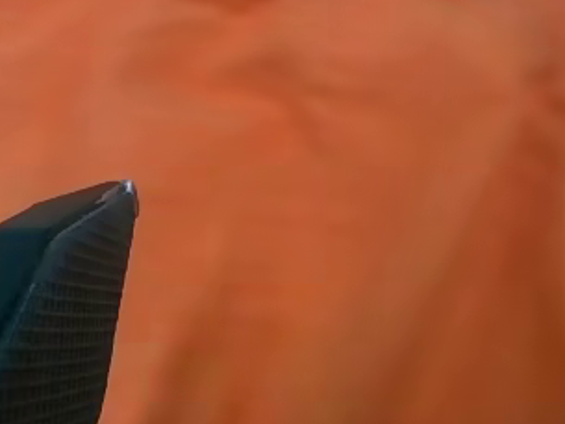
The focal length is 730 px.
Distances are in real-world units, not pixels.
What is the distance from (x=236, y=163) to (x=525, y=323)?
8.1 cm

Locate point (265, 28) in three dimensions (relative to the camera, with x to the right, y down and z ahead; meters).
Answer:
(-0.005, -0.056, 0.218)

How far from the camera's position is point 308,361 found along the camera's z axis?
0.153m

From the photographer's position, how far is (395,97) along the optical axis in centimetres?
18.9

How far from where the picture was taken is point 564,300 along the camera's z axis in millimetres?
147

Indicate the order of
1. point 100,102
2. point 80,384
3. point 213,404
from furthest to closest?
point 100,102 → point 213,404 → point 80,384

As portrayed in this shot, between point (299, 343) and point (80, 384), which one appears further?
point (299, 343)

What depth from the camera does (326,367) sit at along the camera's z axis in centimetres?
15.1

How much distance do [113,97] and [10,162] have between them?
0.033m

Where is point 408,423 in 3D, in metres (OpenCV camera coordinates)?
(0.024, 0.039, 0.140)

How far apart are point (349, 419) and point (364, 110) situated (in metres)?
0.081

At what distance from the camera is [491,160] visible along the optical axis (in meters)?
0.174

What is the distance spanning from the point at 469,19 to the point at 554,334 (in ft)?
0.321

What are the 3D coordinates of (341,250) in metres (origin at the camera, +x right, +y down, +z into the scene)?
(0.014, 0.009, 0.168)

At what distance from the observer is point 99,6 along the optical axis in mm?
243

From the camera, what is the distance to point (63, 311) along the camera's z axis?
79mm

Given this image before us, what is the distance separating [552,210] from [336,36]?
7.9cm

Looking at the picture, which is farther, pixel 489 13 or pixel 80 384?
pixel 489 13

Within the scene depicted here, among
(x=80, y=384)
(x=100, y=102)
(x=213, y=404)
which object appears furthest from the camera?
(x=100, y=102)

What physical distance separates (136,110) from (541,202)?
0.110 meters

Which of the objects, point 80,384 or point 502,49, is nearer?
point 80,384

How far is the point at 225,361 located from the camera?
157 millimetres

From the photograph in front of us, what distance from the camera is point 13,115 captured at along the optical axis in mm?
214
